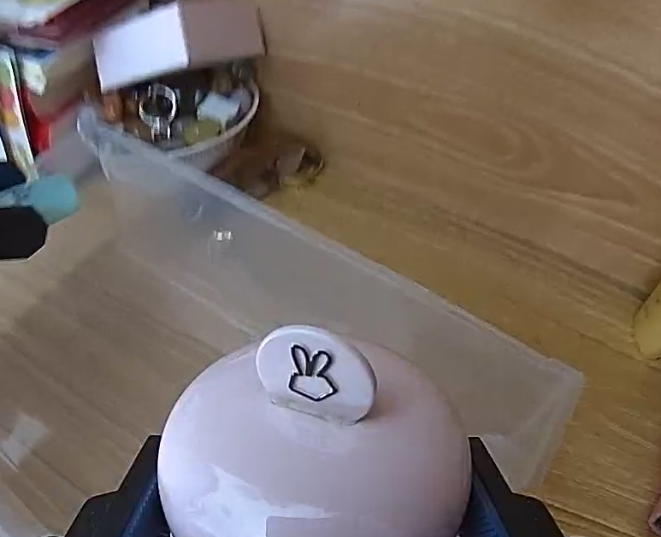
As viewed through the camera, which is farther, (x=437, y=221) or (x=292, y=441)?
(x=437, y=221)

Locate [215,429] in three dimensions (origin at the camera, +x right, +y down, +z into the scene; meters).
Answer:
(-0.020, 0.028, 0.088)

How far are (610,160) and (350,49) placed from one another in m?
0.157

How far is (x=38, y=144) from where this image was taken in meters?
0.285

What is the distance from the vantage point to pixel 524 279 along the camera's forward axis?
0.302 meters

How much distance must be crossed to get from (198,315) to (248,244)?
0.176 ft

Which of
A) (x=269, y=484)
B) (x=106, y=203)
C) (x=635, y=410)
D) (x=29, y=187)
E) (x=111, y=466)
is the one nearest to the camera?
(x=269, y=484)

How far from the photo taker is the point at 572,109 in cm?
25.0

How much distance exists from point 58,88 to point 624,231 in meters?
0.340

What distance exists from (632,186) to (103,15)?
31.3 cm

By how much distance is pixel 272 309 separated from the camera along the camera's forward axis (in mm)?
263

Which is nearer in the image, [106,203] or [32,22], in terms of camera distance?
[32,22]

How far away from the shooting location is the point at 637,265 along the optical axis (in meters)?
0.288

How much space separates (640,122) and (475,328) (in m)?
0.157

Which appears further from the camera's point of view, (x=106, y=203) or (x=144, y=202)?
(x=106, y=203)

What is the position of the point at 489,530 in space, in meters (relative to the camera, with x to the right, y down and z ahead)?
(0.029, 0.046, 0.082)

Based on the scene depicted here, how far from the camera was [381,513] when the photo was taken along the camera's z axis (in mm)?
79

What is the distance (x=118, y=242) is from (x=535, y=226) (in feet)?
0.822

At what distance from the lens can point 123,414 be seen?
0.225 m

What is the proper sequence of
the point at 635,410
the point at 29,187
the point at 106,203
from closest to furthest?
1. the point at 29,187
2. the point at 635,410
3. the point at 106,203

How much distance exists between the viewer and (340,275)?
20.7 centimetres

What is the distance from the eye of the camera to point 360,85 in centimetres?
29.8

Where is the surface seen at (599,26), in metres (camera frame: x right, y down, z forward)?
(0.130, -0.120, 0.214)
